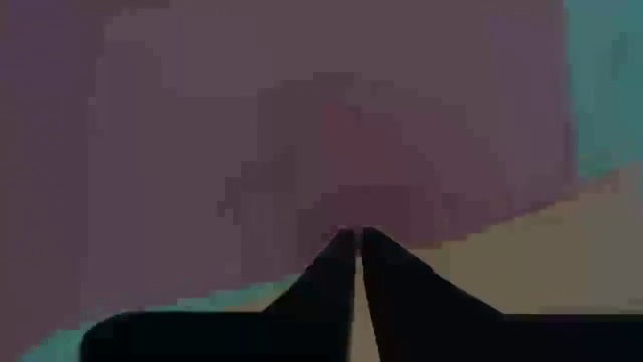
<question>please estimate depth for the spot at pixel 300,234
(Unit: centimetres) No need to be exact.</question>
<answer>Its depth is about 12 centimetres.</answer>
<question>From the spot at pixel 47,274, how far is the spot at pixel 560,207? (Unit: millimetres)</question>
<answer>They're about 199 millimetres apart.</answer>
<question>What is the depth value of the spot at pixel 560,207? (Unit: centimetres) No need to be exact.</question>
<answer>12 centimetres or so.</answer>
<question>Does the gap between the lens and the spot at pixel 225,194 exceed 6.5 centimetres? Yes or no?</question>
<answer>yes</answer>
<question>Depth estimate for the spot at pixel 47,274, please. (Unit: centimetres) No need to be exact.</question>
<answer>About 13 centimetres from the camera.</answer>
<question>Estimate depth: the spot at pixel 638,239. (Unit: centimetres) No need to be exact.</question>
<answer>About 12 centimetres from the camera.</answer>
